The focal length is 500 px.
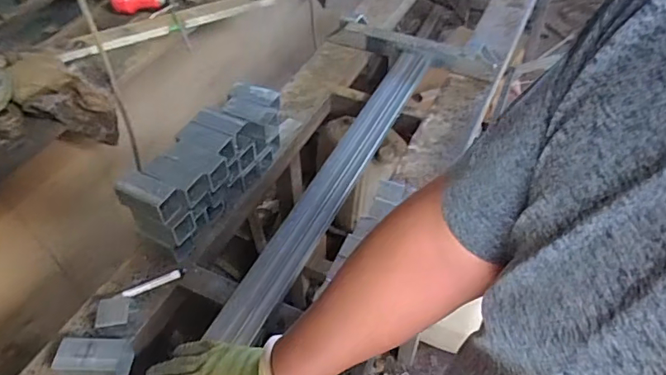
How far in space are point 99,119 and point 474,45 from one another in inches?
32.75

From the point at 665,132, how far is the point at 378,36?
3.082 feet

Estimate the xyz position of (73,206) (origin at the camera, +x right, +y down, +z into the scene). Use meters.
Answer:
(-0.673, 0.048, 1.312)

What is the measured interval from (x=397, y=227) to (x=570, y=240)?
197 mm

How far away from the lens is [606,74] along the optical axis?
27.2 centimetres

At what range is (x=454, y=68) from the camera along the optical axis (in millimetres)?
1050

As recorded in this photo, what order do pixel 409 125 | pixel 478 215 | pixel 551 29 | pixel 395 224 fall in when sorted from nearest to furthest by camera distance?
pixel 478 215, pixel 395 224, pixel 409 125, pixel 551 29

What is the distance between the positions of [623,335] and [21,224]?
1323mm

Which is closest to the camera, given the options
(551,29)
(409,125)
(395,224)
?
(395,224)

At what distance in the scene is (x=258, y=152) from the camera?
0.859 metres

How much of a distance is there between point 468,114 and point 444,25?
164.3 cm

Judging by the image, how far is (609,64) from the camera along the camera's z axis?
0.889 feet

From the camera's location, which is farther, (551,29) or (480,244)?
(551,29)

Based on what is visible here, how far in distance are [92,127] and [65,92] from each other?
106 millimetres

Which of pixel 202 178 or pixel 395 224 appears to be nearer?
pixel 395 224

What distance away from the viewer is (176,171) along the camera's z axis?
71.9 centimetres

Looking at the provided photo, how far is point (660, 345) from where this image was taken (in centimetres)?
22.6

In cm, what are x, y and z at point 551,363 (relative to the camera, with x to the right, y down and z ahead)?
(12.1, 9.7, 28.0)

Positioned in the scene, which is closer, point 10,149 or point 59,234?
point 10,149

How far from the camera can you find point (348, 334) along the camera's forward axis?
19.21 inches

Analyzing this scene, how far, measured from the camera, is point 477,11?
2.461 m

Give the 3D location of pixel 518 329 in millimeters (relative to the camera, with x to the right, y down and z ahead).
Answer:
(114, 88, 310)

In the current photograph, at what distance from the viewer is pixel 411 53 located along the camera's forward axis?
1.044 m
